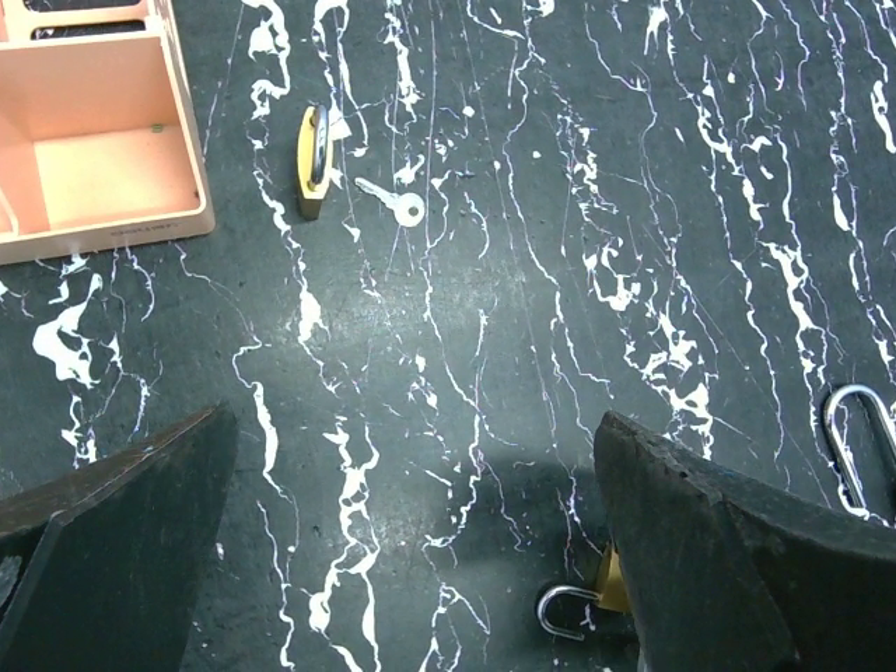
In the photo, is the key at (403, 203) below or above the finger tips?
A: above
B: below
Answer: A
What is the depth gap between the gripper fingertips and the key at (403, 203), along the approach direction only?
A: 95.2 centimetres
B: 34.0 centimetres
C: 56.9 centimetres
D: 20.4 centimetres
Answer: D
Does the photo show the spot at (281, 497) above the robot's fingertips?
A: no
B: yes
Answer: A
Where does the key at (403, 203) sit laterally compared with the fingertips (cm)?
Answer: left: 0.7 centimetres
